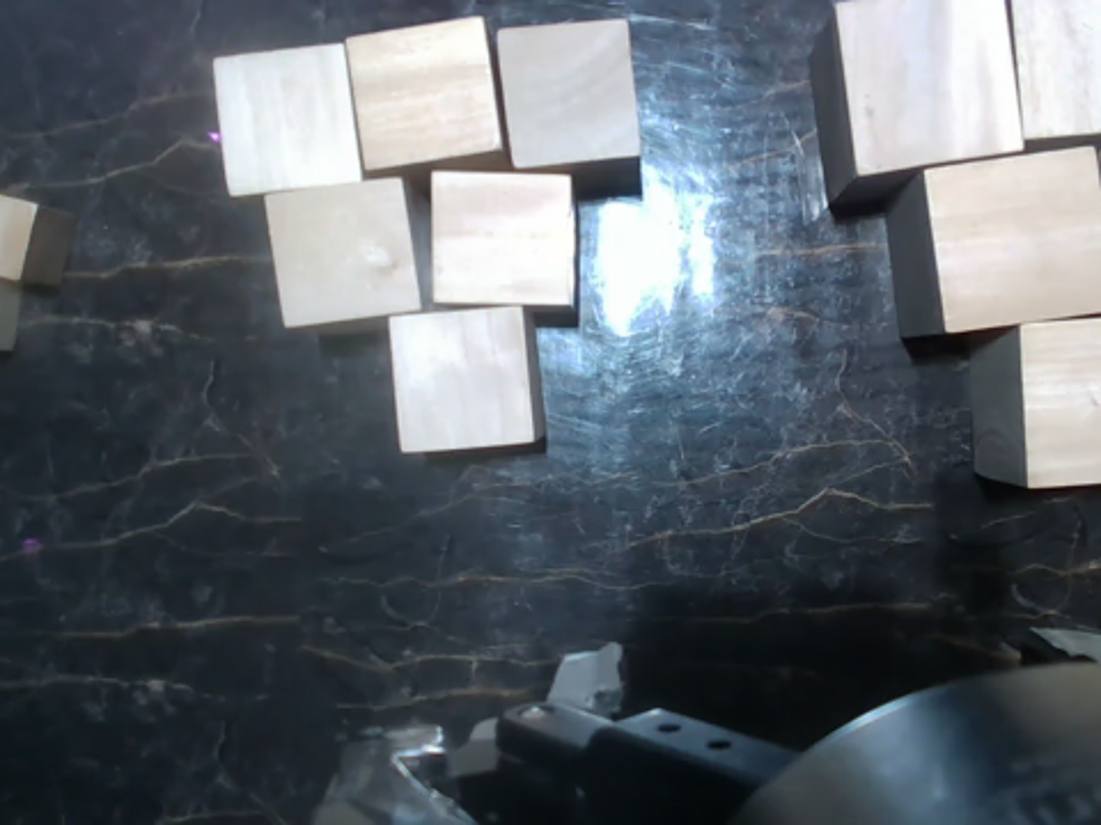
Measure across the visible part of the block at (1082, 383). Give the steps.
Real size ≈ 5.7 cm
Edges: (1079, 322), (1089, 484)
Size in pixels = √((1089 - 1079)² + (484 - 322)²) = 162 px
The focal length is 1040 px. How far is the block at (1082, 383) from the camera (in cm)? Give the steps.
Depth = focal length · real size / size in pixels = 1040 · 5.7 / 162 = 36.6 cm
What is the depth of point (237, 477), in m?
0.426
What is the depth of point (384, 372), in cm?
42.5
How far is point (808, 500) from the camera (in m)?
0.426
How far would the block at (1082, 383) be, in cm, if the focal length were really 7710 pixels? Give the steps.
Depth = focal length · real size / size in pixels = 7710 · 5.7 / 162 = 271.3 cm
